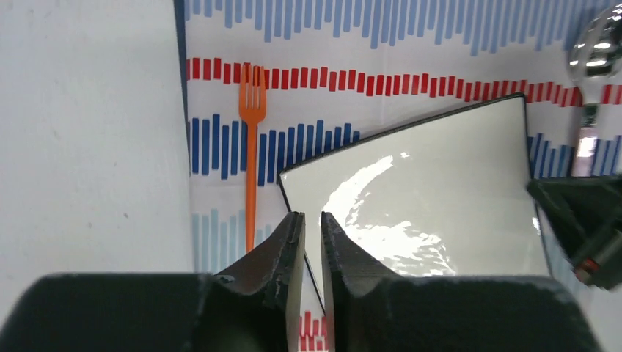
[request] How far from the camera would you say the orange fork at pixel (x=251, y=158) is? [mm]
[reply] Estimated at 293 mm.
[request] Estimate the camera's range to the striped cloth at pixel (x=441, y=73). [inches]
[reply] Its depth is about 11.8 in.
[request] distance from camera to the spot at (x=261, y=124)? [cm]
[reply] The spot at (x=261, y=124) sits about 29.4 cm away.
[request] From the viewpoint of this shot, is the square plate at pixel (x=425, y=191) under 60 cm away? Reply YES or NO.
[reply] YES
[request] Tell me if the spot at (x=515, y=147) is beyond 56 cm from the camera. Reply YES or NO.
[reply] NO
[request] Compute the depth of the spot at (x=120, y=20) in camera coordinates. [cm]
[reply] 27.7 cm, roughly.
